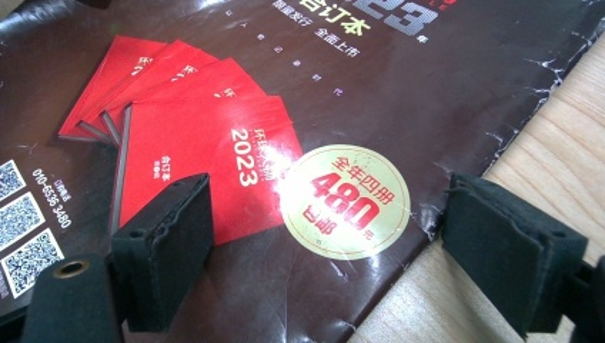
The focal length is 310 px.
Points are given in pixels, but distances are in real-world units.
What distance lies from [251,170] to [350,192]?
31mm

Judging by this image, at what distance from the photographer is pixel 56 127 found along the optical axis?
0.109 metres

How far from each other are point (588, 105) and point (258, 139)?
13.6cm

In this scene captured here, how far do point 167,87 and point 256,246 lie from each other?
0.075m

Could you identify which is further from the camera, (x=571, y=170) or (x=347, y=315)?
(x=571, y=170)

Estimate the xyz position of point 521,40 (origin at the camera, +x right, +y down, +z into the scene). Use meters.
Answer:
(0.088, -0.052, 0.123)

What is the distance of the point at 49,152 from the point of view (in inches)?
4.09

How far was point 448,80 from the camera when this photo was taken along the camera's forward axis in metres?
0.114

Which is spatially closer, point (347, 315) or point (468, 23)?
point (347, 315)

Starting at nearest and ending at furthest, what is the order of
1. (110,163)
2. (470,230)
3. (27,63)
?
1. (470,230)
2. (110,163)
3. (27,63)

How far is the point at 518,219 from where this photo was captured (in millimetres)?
62

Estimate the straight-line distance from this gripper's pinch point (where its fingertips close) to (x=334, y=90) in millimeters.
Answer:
37

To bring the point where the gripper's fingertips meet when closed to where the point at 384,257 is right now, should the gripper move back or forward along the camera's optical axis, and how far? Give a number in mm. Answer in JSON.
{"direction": "back", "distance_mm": 30}

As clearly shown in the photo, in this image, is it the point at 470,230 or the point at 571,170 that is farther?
the point at 571,170

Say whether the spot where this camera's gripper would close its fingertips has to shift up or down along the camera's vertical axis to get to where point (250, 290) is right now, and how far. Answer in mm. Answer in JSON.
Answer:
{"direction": "down", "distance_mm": 24}

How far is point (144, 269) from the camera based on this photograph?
5.6cm

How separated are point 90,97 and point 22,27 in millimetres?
81

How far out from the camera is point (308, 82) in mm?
119

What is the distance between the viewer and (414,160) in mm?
96

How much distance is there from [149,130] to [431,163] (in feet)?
0.310

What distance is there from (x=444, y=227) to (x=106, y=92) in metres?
0.129

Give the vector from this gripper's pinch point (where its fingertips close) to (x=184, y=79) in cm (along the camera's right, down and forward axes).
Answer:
(-5.5, -4.3, 1.1)

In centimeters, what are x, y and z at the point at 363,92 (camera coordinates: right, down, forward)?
(2.2, -2.9, 11.3)

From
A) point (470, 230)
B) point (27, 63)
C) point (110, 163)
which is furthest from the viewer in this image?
point (27, 63)

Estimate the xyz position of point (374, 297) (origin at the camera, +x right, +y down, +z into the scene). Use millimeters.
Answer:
(19, 33, 79)

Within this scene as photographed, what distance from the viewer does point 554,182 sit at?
0.111m

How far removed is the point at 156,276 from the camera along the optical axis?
0.057m
